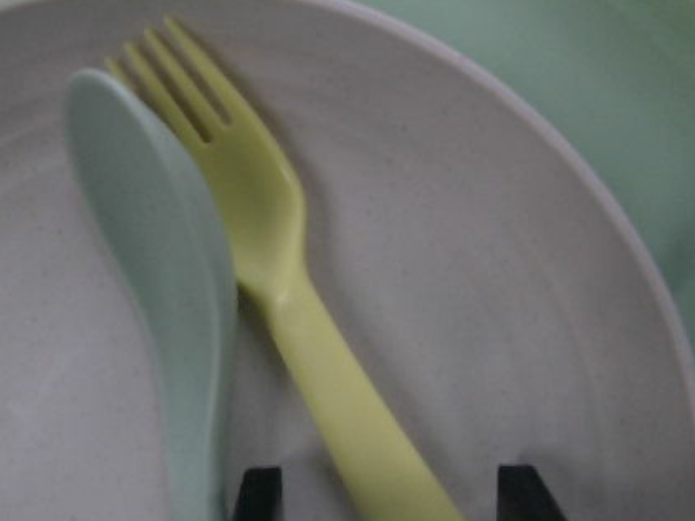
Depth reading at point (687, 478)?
15.8 cm

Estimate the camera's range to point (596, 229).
15.8 cm

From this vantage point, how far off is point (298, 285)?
16.9 cm

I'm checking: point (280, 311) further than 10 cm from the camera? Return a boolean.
True

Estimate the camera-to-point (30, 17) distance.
15.1 cm

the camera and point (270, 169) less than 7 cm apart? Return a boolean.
False

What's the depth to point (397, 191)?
16.9 cm

